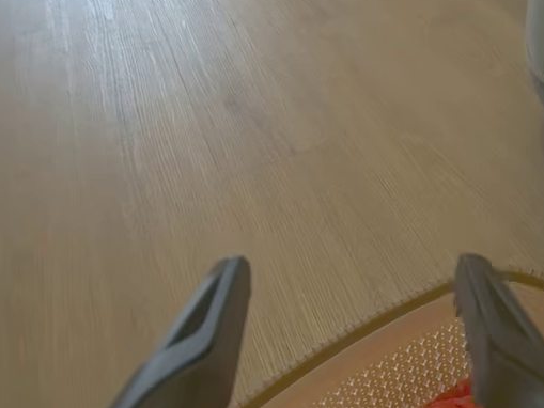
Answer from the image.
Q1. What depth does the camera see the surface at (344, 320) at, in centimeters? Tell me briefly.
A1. The distance from the camera to the surface at (344, 320) is 53.3 centimeters.

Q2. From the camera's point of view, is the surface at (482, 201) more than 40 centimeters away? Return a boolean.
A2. true

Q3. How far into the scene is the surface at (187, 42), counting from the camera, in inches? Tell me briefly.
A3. The surface at (187, 42) sits 38.5 inches from the camera.

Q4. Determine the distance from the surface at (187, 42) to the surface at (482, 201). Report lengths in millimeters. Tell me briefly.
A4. A string stretched from the surface at (187, 42) to the surface at (482, 201) would measure 620 millimeters.

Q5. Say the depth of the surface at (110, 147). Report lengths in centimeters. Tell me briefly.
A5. The distance from the camera to the surface at (110, 147) is 82.2 centimeters.

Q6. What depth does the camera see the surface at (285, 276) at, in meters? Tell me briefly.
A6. The distance between the lens and the surface at (285, 276) is 0.590 meters.

